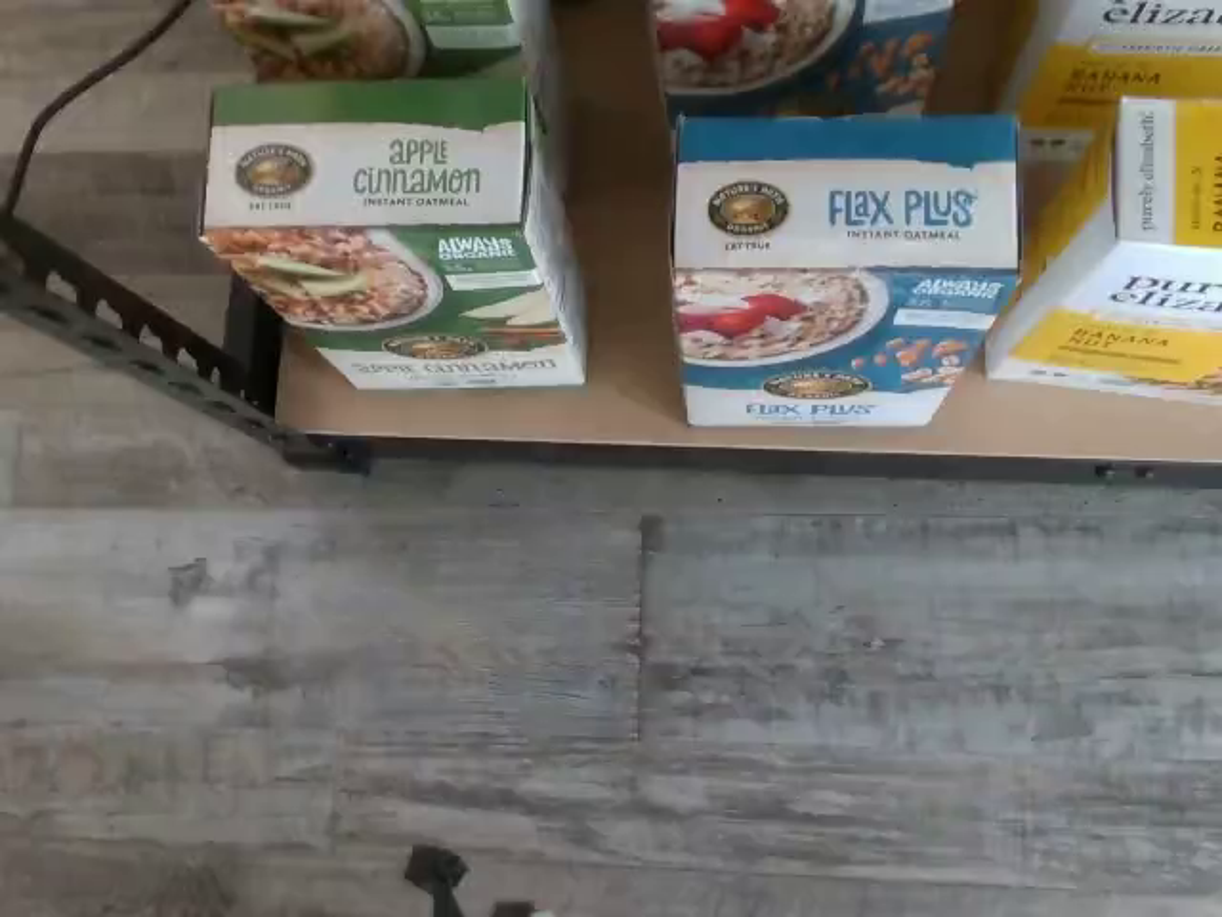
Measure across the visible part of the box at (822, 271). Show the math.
Actual size ≈ 12.1 cm
Edges: (674, 271), (1016, 271)
Size in pixels = 1016 - 674 = 342 px
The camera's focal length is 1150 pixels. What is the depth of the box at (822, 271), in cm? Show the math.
Distance = focal length * actual size / size in pixels = 1150 * 12.1 / 342 = 40.7 cm
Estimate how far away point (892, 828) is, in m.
0.649
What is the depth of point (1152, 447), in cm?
60.0
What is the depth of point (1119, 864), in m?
0.635
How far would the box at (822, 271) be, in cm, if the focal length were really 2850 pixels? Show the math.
Distance = focal length * actual size / size in pixels = 2850 * 12.1 / 342 = 100.8 cm
